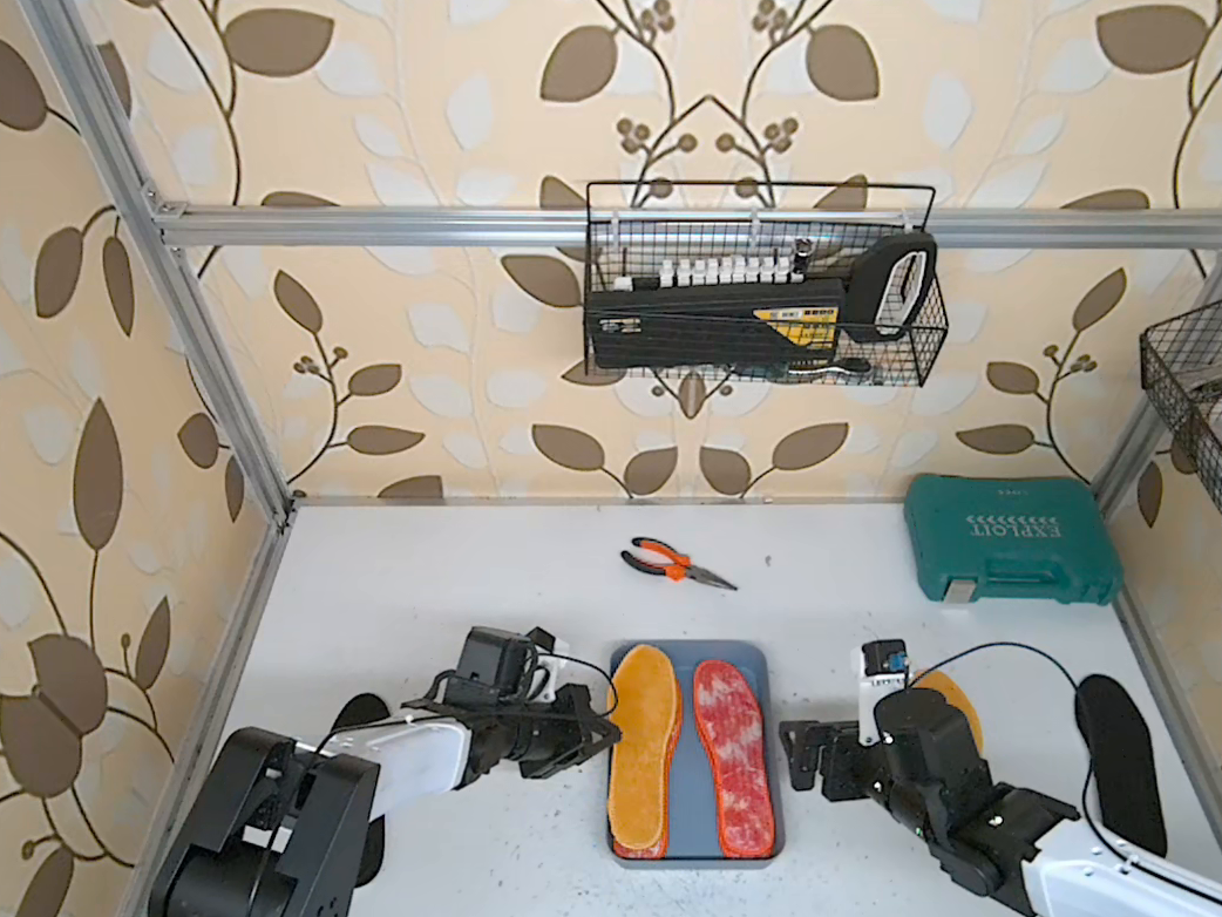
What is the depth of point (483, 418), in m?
1.149
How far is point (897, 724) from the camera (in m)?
0.658
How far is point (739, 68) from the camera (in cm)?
82.5
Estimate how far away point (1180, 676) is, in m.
1.100
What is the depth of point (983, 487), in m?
1.181
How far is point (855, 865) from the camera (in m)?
0.903
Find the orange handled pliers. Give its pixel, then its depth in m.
(676, 566), 1.144 m
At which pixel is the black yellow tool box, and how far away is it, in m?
(633, 323), 0.840 m
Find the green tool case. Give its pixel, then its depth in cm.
(971, 536), 113.4 cm
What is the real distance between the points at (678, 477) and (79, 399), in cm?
72.4
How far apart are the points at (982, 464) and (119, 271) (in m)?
1.087
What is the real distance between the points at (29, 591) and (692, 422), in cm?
76.4
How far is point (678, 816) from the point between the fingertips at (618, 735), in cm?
11.2
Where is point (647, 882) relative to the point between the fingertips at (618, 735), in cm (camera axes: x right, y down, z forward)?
3.1, 14.2, -5.2
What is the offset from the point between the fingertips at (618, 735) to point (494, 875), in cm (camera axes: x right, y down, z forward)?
-12.9, 13.8, -4.0
